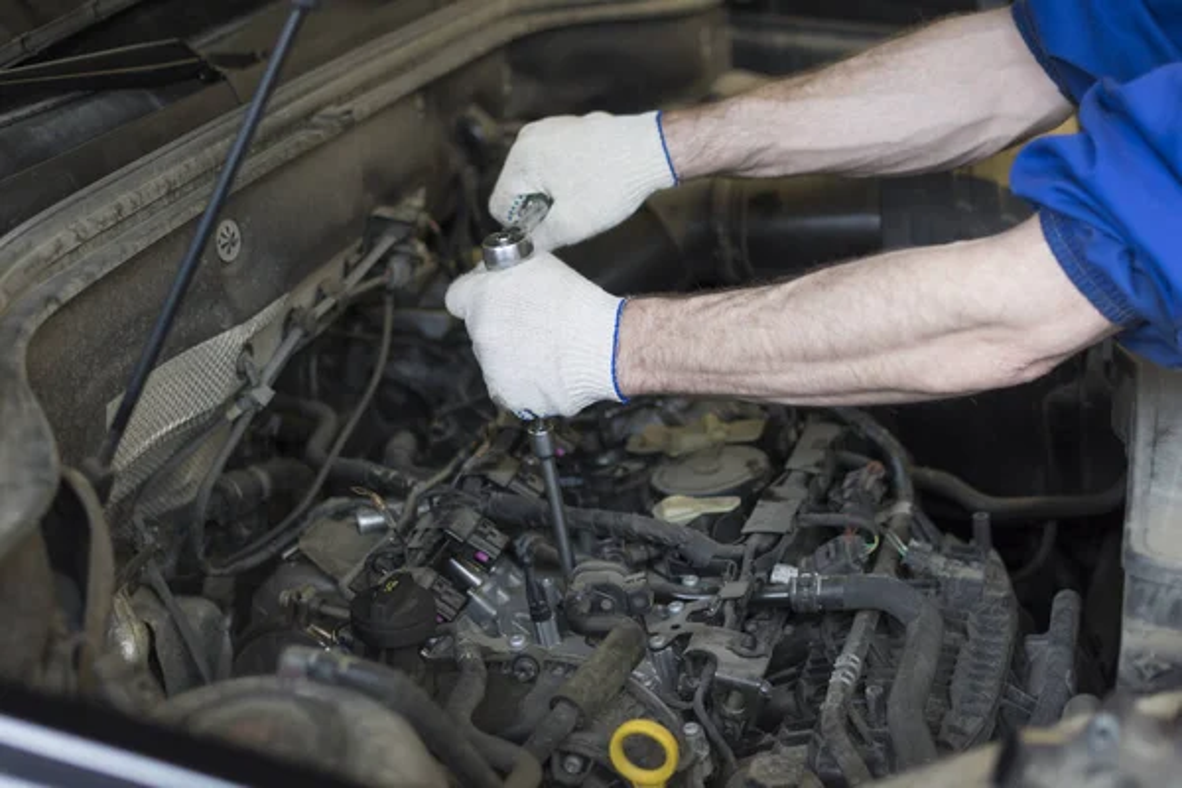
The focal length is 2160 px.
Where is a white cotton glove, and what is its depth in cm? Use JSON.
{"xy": [584, 174], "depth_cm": 151.5}
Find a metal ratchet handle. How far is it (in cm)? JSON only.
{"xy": [517, 235], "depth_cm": 139.3}
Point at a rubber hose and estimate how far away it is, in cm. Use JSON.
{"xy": [613, 526], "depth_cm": 144.5}
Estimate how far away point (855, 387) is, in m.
1.330
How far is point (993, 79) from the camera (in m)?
1.542
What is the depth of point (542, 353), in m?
1.354
